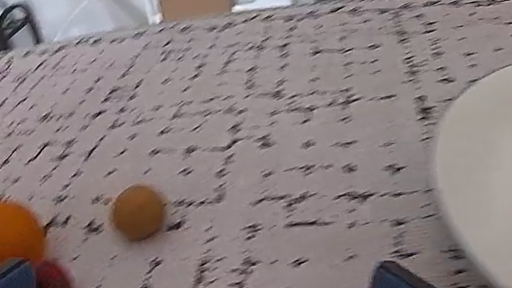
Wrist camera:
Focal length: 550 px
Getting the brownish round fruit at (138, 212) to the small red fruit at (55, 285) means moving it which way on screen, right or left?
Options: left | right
left
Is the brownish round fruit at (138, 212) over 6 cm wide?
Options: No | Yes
No
